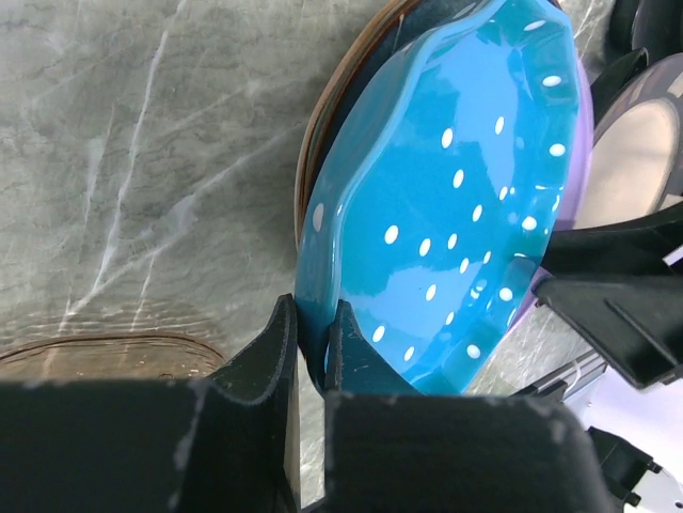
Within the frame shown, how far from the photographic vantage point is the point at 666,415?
0.71 metres

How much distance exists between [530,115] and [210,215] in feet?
0.56

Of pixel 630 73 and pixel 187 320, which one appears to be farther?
pixel 630 73

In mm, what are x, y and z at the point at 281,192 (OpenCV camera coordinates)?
(-31, -35, 223)

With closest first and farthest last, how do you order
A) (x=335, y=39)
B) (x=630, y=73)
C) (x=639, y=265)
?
(x=335, y=39)
(x=639, y=265)
(x=630, y=73)

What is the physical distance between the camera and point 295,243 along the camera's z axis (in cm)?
24.1

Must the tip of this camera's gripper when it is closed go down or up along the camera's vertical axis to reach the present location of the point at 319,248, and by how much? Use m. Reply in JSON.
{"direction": "up", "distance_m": 0.021}

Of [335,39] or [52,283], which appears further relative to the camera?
[335,39]

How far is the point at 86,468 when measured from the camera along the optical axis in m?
0.03

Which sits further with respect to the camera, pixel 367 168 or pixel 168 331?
pixel 168 331

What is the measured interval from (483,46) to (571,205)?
0.424 ft

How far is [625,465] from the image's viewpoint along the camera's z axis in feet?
1.64

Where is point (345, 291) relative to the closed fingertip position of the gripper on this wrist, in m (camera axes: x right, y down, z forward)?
(0.008, -0.005, 0.015)

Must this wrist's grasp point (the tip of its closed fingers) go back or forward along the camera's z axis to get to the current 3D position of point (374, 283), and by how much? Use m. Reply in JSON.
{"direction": "forward", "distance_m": 0.030}

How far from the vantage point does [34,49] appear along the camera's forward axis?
143 millimetres

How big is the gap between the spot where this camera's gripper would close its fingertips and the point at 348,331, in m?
0.04

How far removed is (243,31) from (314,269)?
123 millimetres

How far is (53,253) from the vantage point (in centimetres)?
17.0

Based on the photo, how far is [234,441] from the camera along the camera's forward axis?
0.150 feet

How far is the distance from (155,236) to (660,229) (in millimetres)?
283

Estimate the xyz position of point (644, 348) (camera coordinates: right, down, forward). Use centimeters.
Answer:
(16.7, 4.9, 22.7)

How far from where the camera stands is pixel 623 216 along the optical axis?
0.40 meters

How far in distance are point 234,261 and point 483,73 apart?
0.496 ft

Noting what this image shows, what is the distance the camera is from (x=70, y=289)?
179mm

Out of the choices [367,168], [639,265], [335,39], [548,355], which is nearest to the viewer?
[367,168]

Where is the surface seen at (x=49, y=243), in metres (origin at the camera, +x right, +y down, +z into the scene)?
(-0.117, -0.006, 0.167)

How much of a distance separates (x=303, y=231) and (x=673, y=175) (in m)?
0.44
